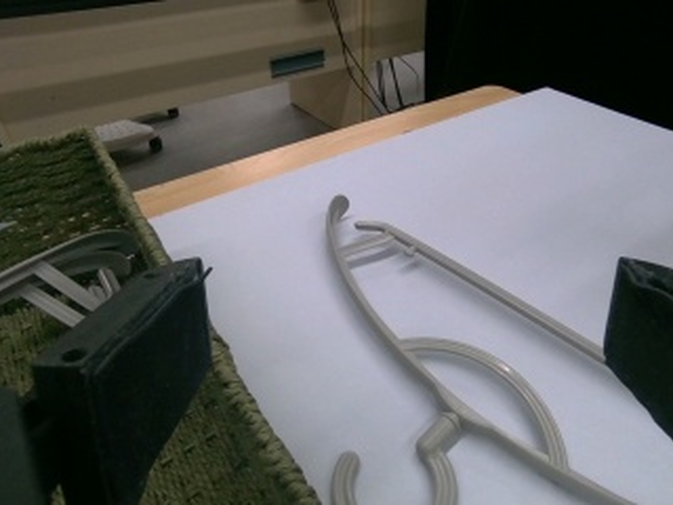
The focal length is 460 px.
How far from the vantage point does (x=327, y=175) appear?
1.620 ft

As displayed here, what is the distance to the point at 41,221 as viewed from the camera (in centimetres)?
33.0

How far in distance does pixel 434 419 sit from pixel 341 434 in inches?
2.17

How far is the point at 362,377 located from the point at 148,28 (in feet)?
4.365

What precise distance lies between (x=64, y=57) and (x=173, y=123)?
880mm

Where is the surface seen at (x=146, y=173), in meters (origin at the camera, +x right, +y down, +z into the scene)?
(-0.704, -0.293, 1.731)

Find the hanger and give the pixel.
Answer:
[444,428]

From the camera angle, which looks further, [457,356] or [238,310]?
[238,310]

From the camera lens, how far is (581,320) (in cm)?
32.0

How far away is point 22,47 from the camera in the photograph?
115.8cm

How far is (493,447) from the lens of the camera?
0.251 m

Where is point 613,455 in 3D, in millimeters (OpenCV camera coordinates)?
(153, 112, 243)

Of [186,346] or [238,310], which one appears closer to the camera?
[186,346]

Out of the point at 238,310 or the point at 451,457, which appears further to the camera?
the point at 238,310

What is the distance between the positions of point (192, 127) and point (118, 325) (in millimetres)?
2139

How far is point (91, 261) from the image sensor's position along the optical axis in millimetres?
337

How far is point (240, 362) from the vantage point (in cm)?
30.5

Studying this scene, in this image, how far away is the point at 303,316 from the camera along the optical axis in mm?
335
